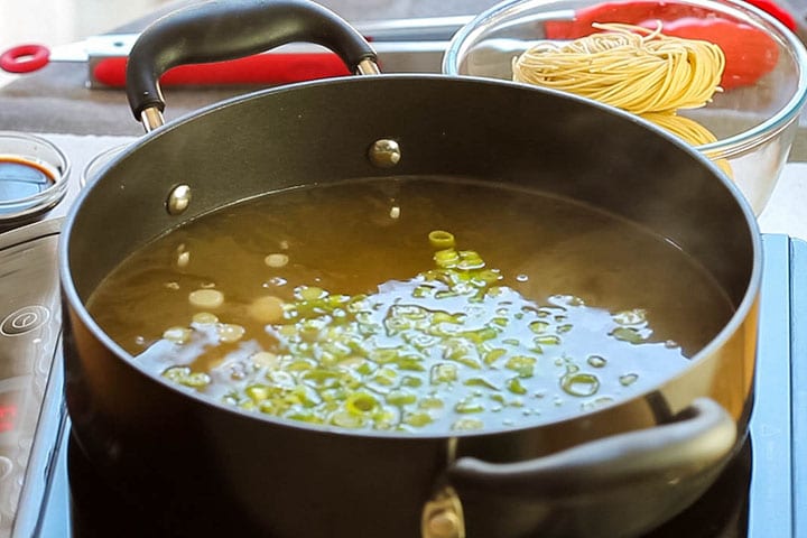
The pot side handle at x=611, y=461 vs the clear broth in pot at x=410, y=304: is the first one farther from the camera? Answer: Nope.
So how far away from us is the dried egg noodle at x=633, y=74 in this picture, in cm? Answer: 92.9 cm.
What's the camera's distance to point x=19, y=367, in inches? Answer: 31.2 in.
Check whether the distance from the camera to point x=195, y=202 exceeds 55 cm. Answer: Yep.
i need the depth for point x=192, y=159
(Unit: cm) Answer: 75.9 cm.
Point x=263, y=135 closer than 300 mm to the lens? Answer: Nope.
